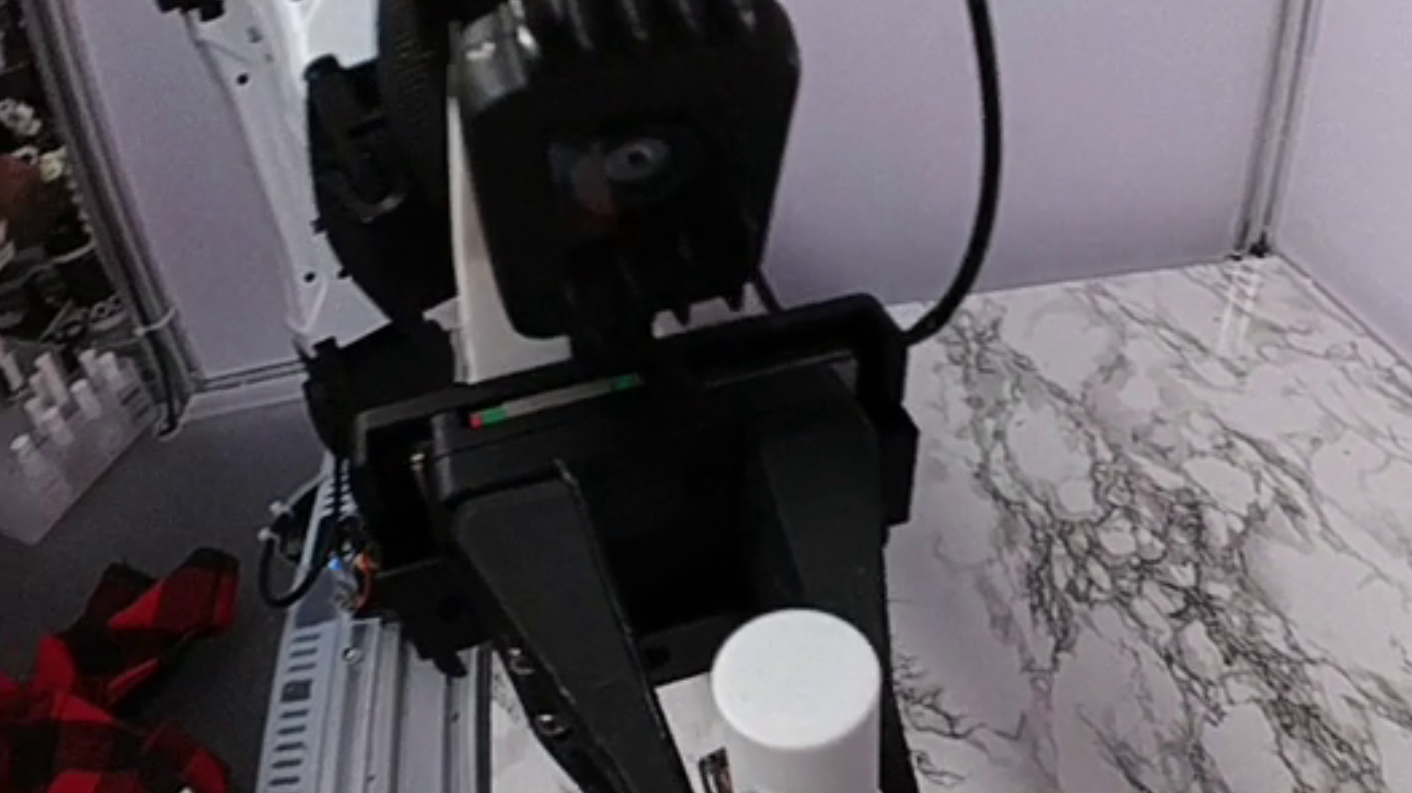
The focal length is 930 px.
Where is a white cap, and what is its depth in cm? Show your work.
Location: (794, 681)
Edge pixels: (727, 743), (878, 743)
Size in the image = 878 - 727 = 151 px
Real size ≈ 1.4 cm
Distance = focal length * real size / size in the image = 930 * 1.4 / 151 = 8.6 cm
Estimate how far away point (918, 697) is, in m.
0.449
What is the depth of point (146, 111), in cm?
54.6
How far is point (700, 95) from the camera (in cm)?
8.9
